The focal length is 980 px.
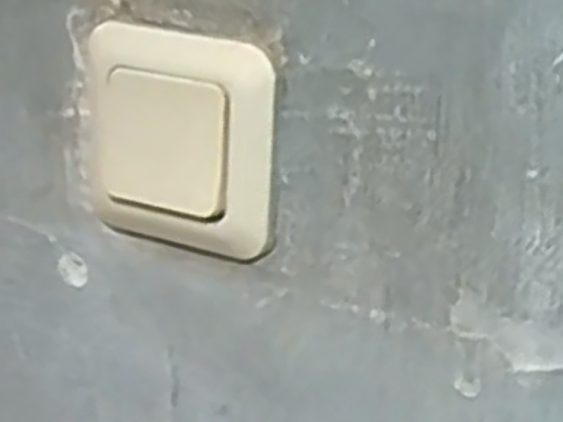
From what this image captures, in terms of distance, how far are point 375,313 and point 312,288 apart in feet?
0.086

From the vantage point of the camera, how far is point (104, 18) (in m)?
0.367

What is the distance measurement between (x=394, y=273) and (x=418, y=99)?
62 mm

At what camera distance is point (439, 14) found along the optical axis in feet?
1.018

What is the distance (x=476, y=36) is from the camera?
30.5 centimetres

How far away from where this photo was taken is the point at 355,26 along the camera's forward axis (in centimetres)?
32.2

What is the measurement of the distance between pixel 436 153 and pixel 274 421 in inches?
5.23

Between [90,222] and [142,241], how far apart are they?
0.092ft

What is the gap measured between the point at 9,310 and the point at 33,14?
0.135 meters

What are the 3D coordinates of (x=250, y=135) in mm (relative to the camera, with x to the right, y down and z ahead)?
(-10, -26, 341)

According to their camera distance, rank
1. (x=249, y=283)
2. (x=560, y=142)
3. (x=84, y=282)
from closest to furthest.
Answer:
1. (x=560, y=142)
2. (x=249, y=283)
3. (x=84, y=282)

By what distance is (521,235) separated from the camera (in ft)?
1.030

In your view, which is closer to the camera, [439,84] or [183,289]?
[439,84]

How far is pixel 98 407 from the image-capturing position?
42.9 centimetres

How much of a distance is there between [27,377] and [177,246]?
0.118 meters

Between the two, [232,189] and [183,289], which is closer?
[232,189]

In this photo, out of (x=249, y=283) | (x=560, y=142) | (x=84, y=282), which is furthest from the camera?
(x=84, y=282)

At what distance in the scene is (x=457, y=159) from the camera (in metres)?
0.318

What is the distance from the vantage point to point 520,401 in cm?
32.9

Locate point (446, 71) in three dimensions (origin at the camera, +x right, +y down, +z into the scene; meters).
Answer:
(0.053, -0.045, 0.313)

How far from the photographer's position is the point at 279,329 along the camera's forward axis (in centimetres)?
37.3

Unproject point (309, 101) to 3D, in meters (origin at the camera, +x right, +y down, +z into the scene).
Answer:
(0.010, -0.038, 0.338)

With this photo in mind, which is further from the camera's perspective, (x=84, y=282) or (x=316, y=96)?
(x=84, y=282)
